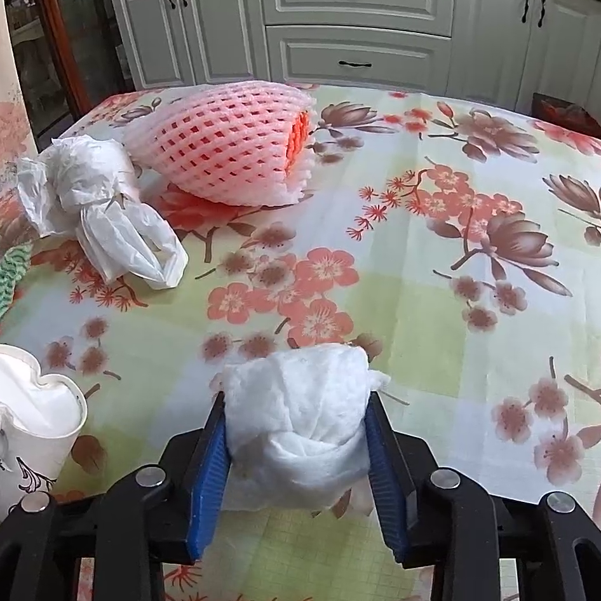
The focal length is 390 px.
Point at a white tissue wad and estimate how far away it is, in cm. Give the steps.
Pixel: (292, 406)
Endpoints: (226, 428), (363, 426)
Apparent size = √((363 - 226)² + (428 - 426)²) = 137 px
Physical size ≈ 3.8 cm
Depth = focal length × physical size / apparent size = 390 × 3.8 / 137 = 10.8 cm
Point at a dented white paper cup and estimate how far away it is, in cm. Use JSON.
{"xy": [20, 420], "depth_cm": 10.6}
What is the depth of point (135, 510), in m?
0.06
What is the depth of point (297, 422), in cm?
10.2
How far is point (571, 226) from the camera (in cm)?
20.5
